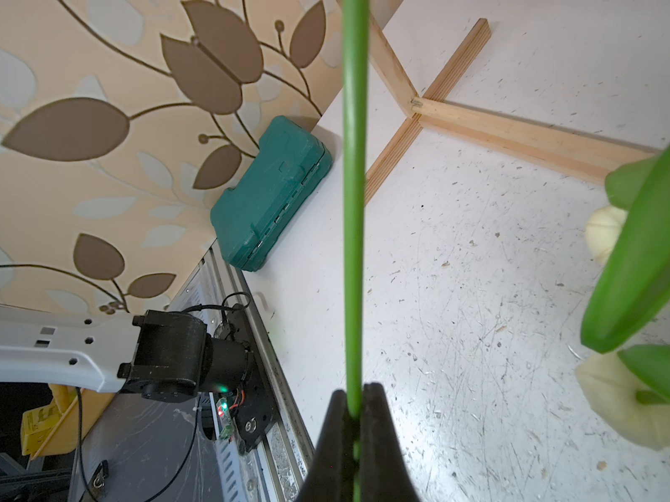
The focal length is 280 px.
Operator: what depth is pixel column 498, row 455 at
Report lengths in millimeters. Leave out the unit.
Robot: 204
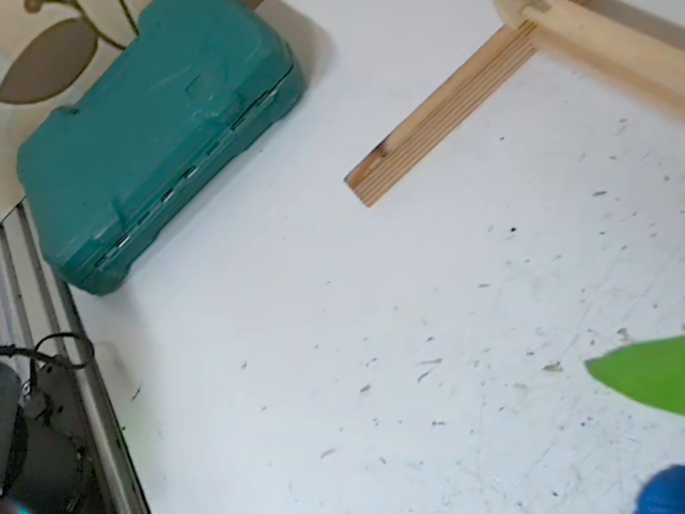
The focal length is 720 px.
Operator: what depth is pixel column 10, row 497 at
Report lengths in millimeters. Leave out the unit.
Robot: 421
